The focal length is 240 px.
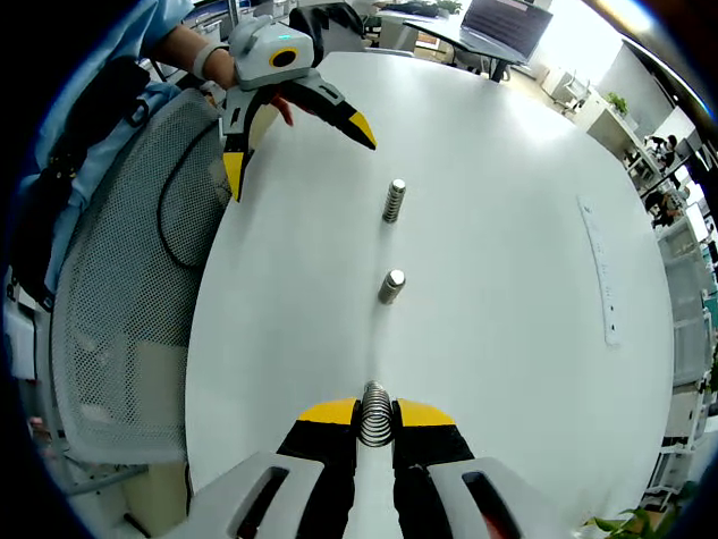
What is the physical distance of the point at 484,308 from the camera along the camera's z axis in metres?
0.228

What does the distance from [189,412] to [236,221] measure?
0.741ft

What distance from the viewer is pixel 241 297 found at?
8.84 inches

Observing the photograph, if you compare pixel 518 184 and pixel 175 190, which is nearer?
pixel 175 190

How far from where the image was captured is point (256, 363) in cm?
20.3

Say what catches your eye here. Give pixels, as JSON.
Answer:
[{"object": "grey mesh chair", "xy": [123, 280]}]

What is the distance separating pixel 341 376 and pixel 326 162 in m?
0.253

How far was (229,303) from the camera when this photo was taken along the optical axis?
0.222 m

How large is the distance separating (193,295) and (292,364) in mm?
168

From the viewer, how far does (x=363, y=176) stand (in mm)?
283

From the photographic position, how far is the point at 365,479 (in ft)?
0.538

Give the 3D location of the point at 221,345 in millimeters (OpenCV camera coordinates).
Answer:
(-141, 74, 207)

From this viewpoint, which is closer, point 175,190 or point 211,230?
point 175,190

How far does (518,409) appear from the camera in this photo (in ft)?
0.614

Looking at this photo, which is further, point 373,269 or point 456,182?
point 456,182

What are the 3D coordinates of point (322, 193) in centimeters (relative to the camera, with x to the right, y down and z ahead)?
(-4.3, -9.0, 27.1)

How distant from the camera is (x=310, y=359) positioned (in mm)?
207

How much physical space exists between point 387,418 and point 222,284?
0.711 ft
